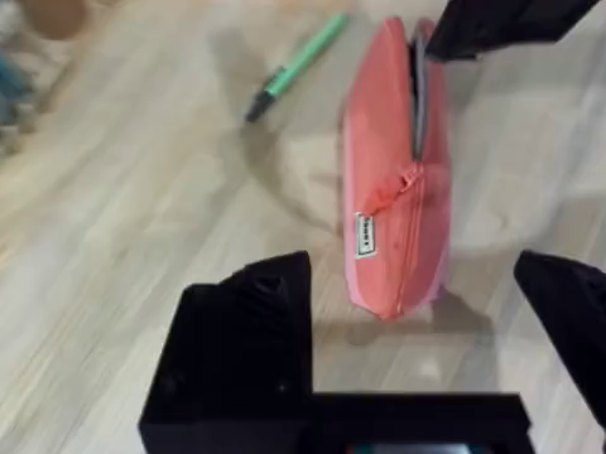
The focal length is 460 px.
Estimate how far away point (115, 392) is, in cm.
35.8
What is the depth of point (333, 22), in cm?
43.7
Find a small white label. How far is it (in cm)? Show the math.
Position in the image: (365, 222)
Edges: (366, 217), (366, 256)
Size in pixels = 256 - 217 = 39 px
True size ~ 2.9 cm
Distance from the camera = focal length * true size / size in pixels = 460 * 2.9 / 39 = 34.2 cm
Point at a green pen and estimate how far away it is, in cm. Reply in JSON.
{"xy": [285, 75], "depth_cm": 42.1}
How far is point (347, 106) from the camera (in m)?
0.39
